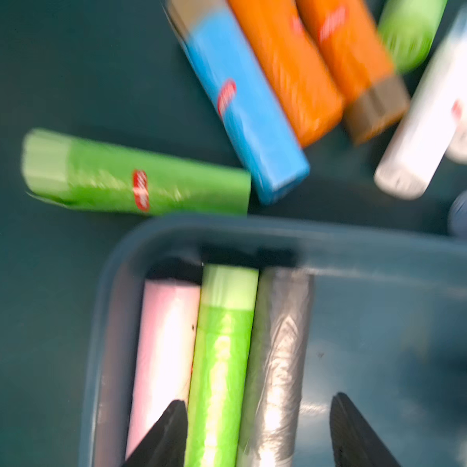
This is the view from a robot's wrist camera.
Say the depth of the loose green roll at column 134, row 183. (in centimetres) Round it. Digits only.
17

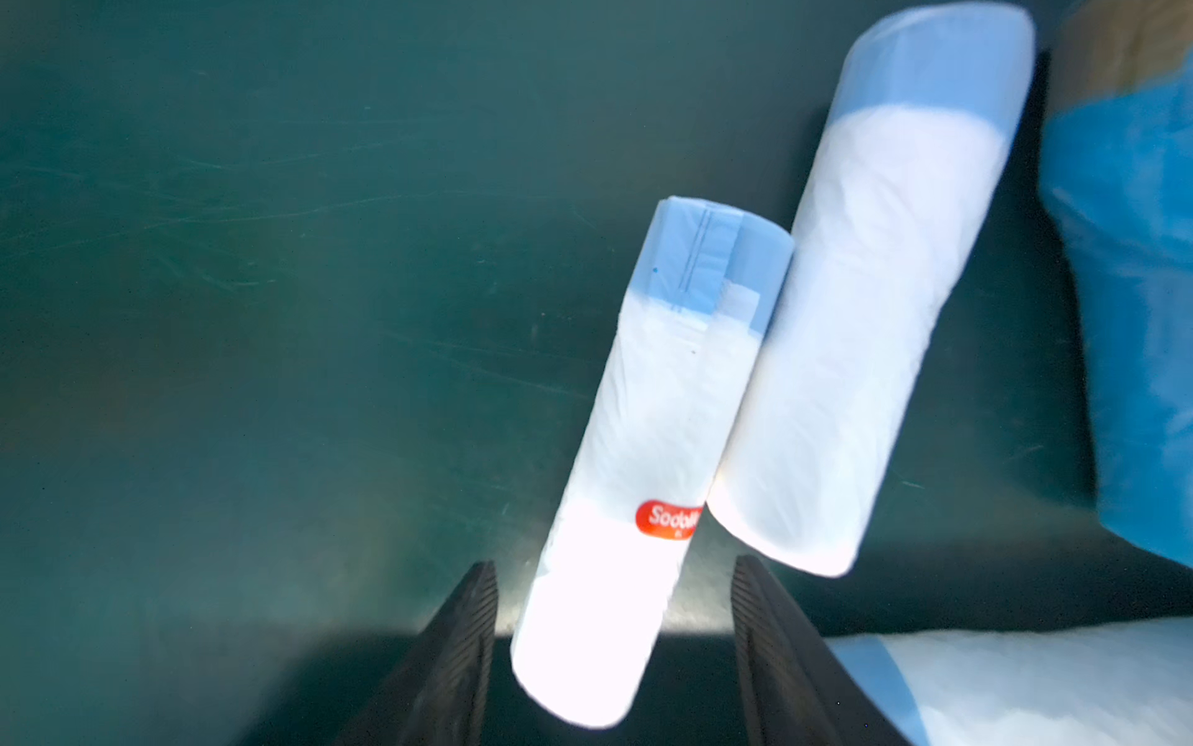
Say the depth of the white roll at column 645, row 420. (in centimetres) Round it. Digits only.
12

